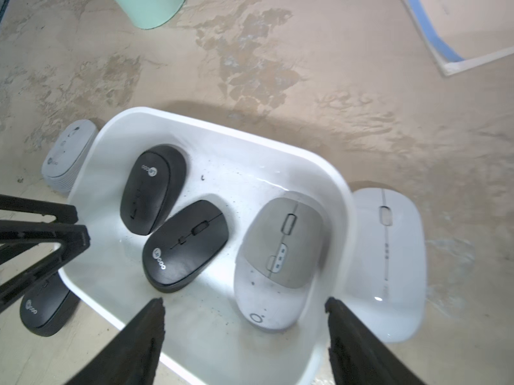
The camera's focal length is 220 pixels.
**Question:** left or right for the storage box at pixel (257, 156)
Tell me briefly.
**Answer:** The storage box? right.

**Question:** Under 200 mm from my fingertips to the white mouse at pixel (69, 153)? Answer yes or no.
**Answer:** no

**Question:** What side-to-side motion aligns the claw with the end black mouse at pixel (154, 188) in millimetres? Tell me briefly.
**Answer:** 99 mm left, approximately.

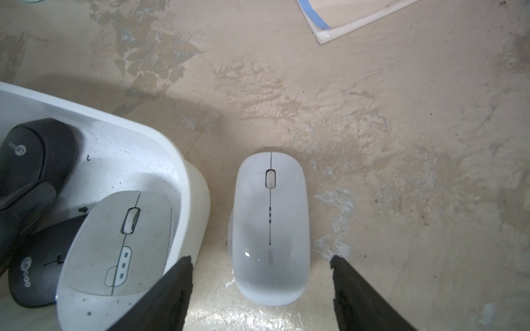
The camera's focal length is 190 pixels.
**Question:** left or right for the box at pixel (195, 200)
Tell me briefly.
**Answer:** The box at pixel (195, 200)? left.

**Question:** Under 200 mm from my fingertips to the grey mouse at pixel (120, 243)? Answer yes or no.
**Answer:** yes

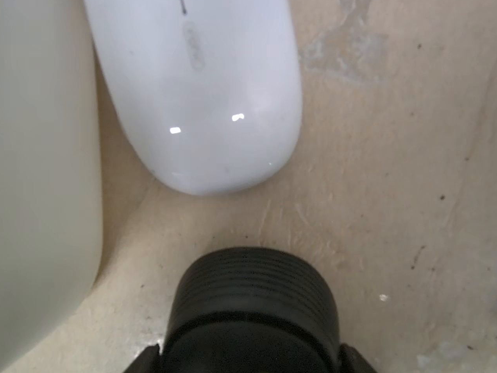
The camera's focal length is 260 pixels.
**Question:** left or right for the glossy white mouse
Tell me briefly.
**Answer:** The glossy white mouse? left.

